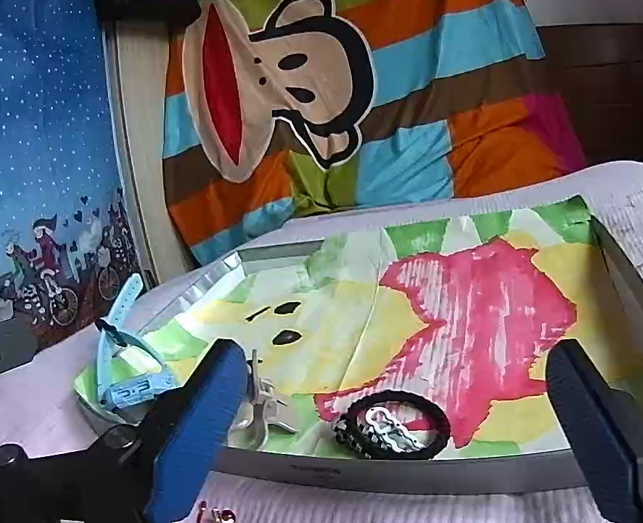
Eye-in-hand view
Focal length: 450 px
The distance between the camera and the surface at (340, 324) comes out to 0.33 m.
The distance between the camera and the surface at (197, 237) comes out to 1.41 m.
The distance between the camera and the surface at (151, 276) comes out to 1.36 m.
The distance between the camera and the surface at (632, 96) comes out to 1.17 m.
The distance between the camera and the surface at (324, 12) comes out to 1.39 m.
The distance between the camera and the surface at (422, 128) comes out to 1.23 m.
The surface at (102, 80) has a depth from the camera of 1.10 m.
